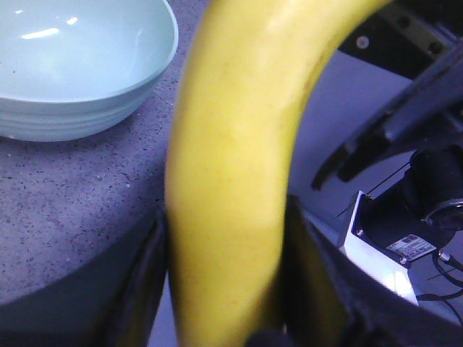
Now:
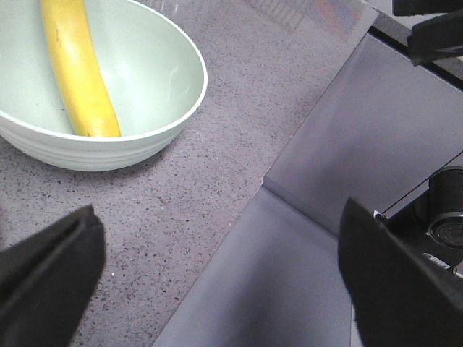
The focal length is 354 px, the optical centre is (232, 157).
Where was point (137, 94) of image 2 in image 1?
[101, 58]
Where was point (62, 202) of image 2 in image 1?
[9, 178]
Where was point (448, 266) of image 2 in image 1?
[434, 247]
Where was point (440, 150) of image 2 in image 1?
hidden
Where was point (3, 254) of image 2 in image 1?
on the gripper
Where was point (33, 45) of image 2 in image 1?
out of view
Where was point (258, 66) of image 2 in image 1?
hidden
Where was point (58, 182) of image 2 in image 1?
[6, 155]
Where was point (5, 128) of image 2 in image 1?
out of view
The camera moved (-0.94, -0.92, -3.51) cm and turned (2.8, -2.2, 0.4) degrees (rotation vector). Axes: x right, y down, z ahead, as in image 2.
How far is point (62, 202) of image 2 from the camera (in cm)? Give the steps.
Same point in image 1: (9, 178)
Lens distortion: small
With the camera's turn undone = (9, 178) rotated by (-2.8, 2.2, -0.4) degrees = (27, 196)
Parallax in x = 27 - 62 = -35 px
Pixels from centre = 27 - 232 = -205 px
Depth = (focal length · move right - pixels from centre · move ahead) / parallax = (354 · (-0.94) - (-205) · (-3.51)) / (-35) = (-332.76 - 719.55) / (-35) = -1052.31 / (-35) = 30.1 cm
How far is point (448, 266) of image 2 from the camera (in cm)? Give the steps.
Same point in image 1: (434, 247)
Lens distortion: small
With the camera's turn undone = (434, 247) rotated by (-2.8, 2.2, -0.4) degrees = (456, 266)
Parallax in x = 456 - 448 = 8 px, too small to triangulate
Depth by eye ≈ 44.9 cm
